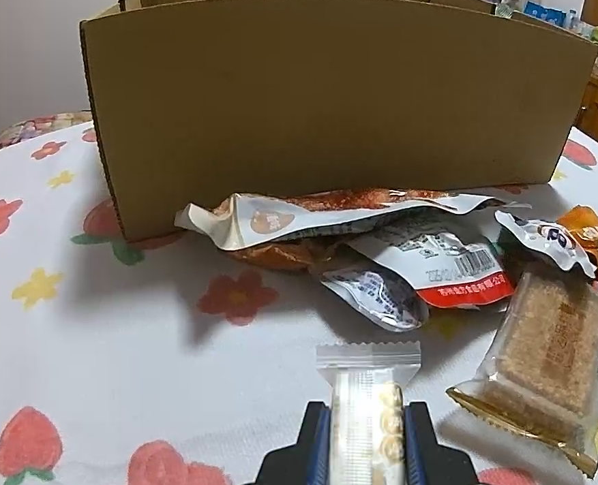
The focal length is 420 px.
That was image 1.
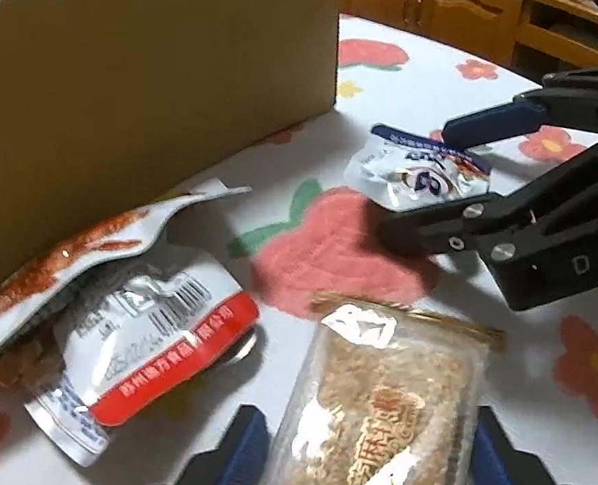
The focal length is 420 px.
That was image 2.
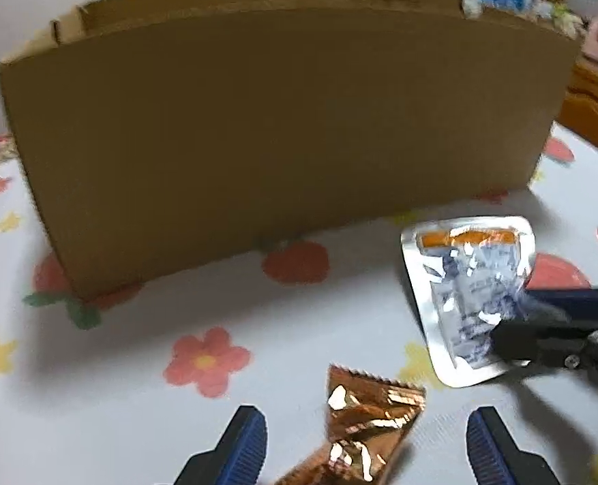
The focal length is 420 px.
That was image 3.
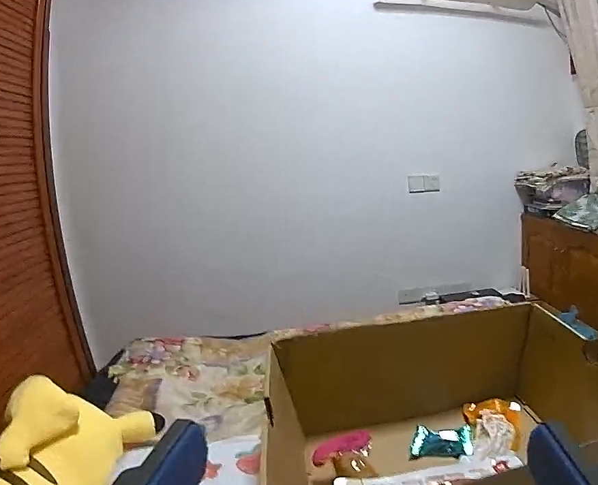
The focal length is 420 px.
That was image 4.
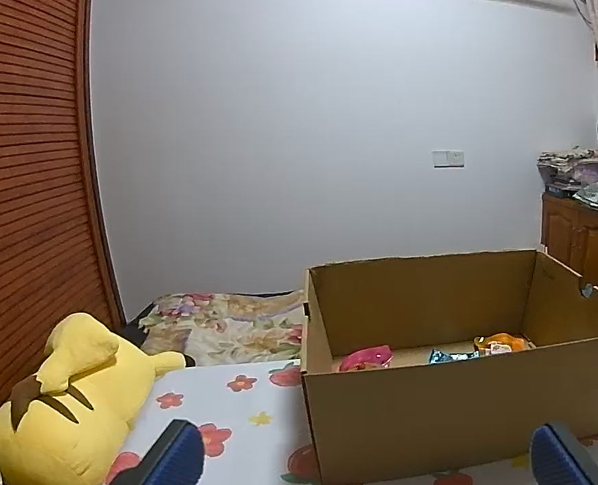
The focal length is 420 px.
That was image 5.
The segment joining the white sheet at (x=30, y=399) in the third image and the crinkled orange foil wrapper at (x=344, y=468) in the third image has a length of 138 millimeters.
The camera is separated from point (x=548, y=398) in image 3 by 146 millimeters.
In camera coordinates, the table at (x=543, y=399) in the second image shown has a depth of 117 millimeters.
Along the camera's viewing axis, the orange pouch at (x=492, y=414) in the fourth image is 395 millimeters out.
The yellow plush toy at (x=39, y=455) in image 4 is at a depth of 513 millimeters.
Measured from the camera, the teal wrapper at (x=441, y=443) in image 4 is 373 millimeters away.
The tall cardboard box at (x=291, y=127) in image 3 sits 178 millimeters from the camera.
